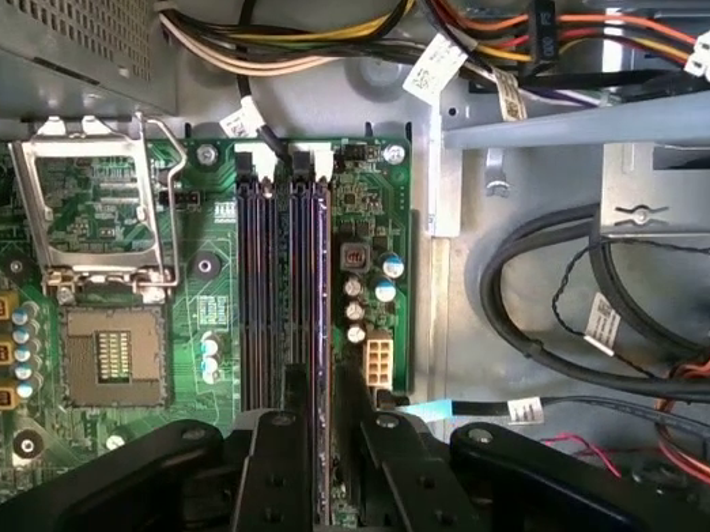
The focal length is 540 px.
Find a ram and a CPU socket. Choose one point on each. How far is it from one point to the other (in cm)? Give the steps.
Ram: pixel (321, 293), depth ≈ 19.4 cm
CPU socket: pixel (109, 353), depth ≈ 21.4 cm
Offset in the image plane ≈ 8.8 cm
Depth offset = 21.4 - 19.4 = 2.0 cm
Distance = sqrt(offset in the image plane^2 + depth offset^2) = sqrt(8.8^2 + 2.0^2) = 9.0 cm
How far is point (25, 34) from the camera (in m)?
0.087
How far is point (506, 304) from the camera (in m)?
0.230
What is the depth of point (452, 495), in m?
0.080
